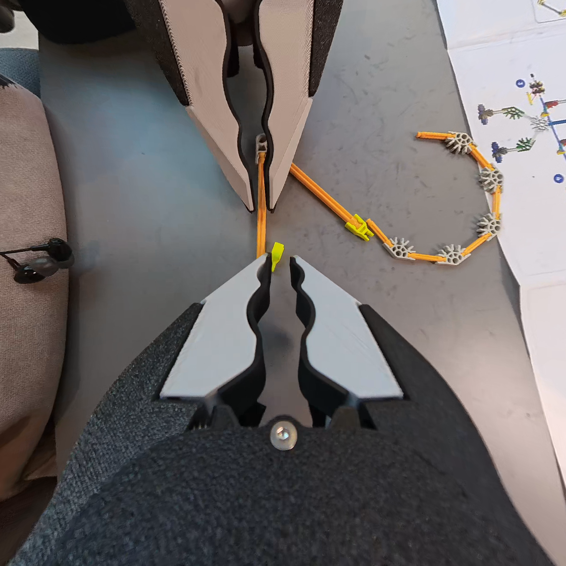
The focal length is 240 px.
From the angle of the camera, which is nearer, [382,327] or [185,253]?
[382,327]

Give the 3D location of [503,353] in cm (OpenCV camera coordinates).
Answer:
(14.5, 4.6, 15.7)

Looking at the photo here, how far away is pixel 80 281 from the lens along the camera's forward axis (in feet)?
0.57

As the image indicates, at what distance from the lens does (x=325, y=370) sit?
0.07m

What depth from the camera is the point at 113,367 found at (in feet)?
0.54

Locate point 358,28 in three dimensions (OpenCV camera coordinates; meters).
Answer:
(0.060, -0.203, 0.190)

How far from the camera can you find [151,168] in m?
0.18

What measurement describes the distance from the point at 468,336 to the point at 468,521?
0.15 m

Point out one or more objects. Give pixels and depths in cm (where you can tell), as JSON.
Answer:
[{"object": "white instruction sheet", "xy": [505, 45], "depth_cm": 18.3}, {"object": "lime-yellow clip", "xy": [277, 251]}]

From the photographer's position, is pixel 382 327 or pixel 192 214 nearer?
pixel 382 327

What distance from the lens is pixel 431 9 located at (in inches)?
7.45

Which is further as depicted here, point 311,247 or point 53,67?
point 53,67

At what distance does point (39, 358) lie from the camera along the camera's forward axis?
0.475ft

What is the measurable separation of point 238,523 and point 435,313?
16.6 centimetres

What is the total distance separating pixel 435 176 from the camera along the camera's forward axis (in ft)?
0.57

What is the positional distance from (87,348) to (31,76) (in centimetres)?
30.5

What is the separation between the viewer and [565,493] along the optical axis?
145 millimetres

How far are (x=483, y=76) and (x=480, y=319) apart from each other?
184 millimetres
